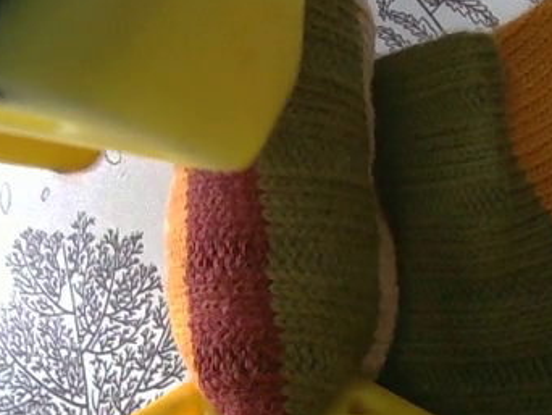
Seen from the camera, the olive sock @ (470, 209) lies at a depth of 9 cm.
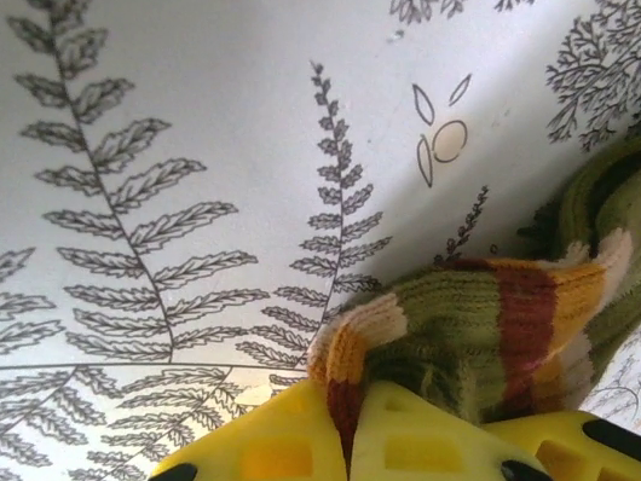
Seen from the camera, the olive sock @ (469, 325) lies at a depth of 9 cm.
